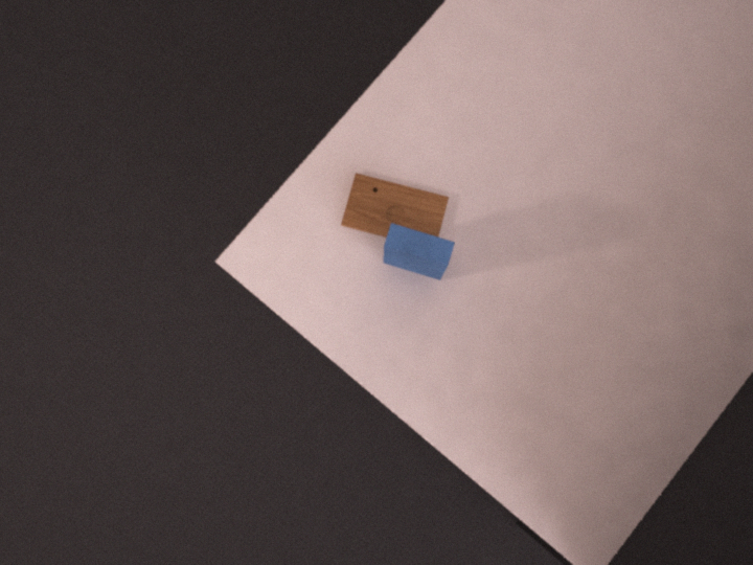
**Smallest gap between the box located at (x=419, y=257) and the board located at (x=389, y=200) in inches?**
0.3

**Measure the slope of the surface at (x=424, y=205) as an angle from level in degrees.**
0

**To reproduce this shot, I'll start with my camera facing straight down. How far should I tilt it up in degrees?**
9

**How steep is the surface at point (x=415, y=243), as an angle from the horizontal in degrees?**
0

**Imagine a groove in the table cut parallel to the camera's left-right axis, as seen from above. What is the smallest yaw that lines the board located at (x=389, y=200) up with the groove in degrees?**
15

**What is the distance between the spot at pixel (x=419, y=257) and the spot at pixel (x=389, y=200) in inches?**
6.6

